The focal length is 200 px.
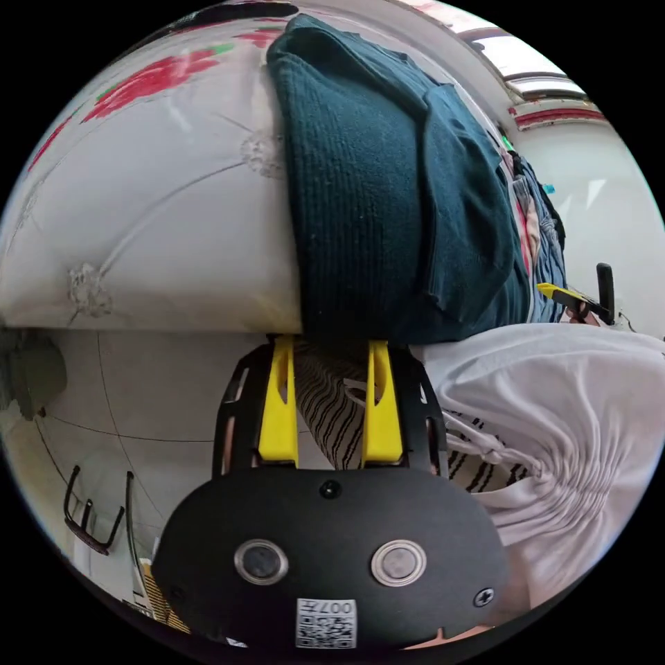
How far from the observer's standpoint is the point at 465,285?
4.82 inches

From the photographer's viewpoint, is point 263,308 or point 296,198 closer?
point 296,198

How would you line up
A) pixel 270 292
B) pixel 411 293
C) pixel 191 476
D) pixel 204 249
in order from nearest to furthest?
1. pixel 204 249
2. pixel 270 292
3. pixel 411 293
4. pixel 191 476

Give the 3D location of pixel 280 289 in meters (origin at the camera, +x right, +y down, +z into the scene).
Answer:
(-0.024, -0.022, 0.084)

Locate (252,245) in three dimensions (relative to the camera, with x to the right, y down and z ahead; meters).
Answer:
(-0.033, -0.037, 0.070)

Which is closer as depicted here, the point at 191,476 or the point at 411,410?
the point at 411,410

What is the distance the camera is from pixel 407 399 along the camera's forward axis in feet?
0.265

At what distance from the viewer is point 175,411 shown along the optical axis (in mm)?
625

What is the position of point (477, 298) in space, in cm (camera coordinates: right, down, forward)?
(11.9, -3.2, 13.4)

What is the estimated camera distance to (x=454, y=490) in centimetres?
4.3

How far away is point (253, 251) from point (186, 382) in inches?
33.35

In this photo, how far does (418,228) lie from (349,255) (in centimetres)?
5.0

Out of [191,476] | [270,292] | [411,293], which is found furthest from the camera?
[191,476]

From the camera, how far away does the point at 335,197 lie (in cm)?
6.9

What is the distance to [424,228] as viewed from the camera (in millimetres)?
97

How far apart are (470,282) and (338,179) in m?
0.118

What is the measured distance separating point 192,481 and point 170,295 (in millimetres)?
1122

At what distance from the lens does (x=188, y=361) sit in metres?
0.657

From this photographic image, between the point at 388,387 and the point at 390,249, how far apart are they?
0.066 metres

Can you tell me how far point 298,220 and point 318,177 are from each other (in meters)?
0.021

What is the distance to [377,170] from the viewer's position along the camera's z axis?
0.073m

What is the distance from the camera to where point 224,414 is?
0.071m

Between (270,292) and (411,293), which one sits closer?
(270,292)
